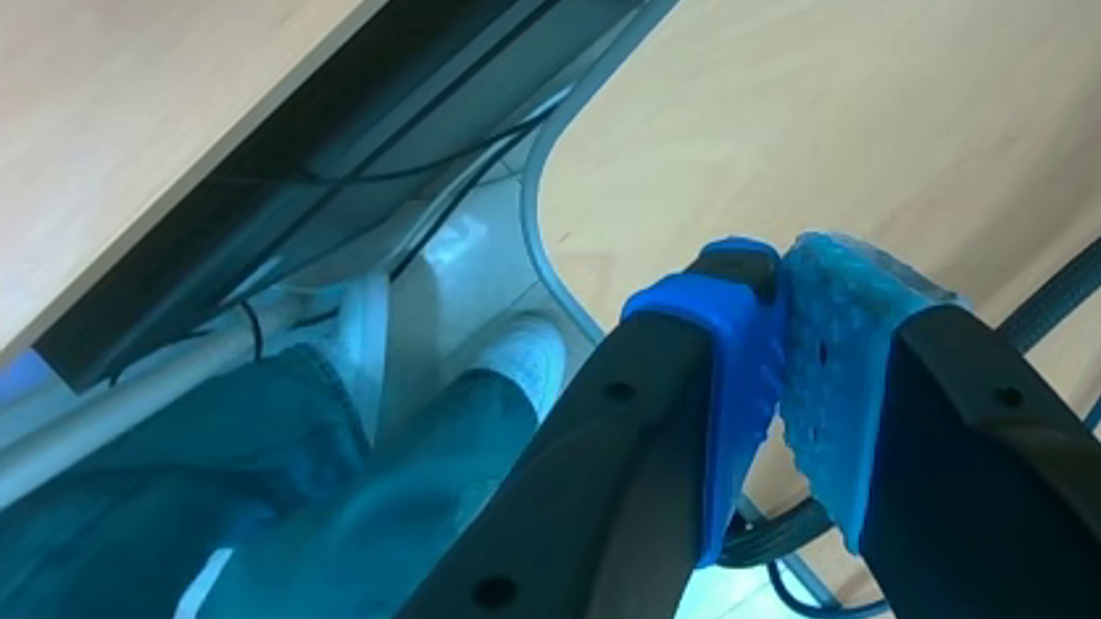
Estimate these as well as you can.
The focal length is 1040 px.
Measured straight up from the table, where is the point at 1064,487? 32.0 cm
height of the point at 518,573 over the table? 33.3 cm
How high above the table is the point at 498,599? 33.5 cm
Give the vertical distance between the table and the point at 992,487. 31.3 cm
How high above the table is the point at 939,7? 0.0 cm
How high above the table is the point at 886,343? 29.3 cm
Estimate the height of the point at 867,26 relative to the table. 0.0 cm
